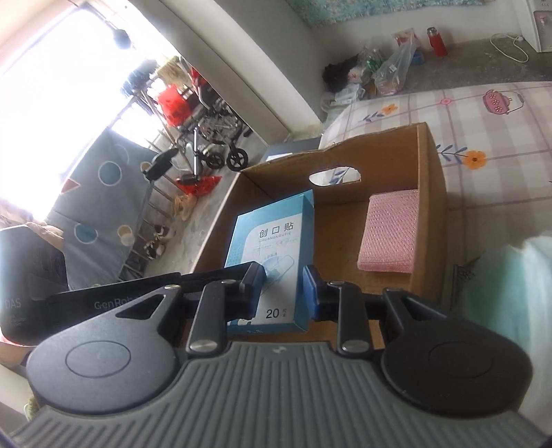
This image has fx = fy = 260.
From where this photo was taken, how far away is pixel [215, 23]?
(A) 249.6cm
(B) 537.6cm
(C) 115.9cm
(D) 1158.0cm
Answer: C
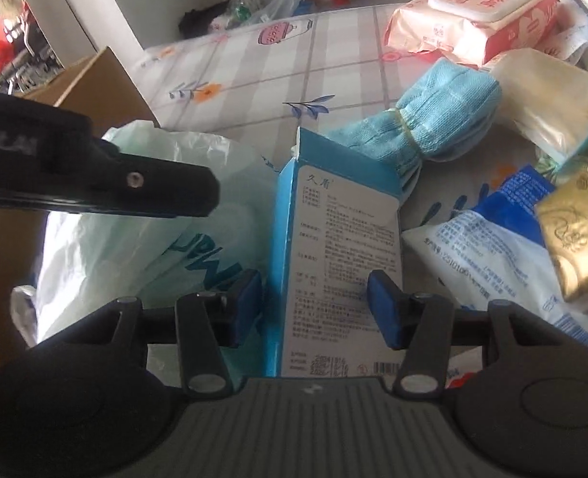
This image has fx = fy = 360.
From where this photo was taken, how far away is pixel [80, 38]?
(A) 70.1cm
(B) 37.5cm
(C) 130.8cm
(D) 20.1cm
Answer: C
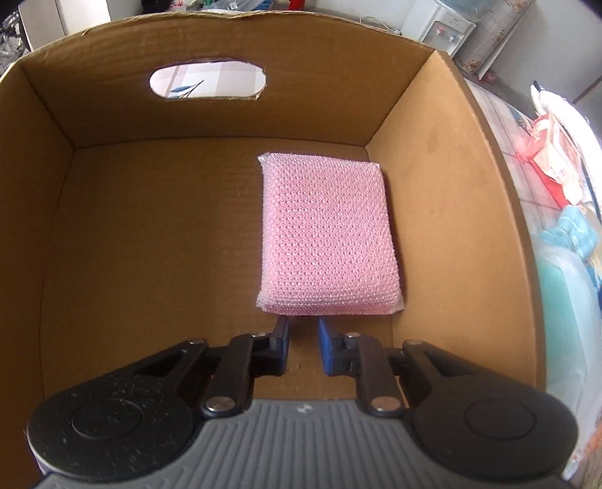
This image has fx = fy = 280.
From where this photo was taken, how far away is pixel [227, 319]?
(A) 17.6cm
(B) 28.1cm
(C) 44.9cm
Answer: A
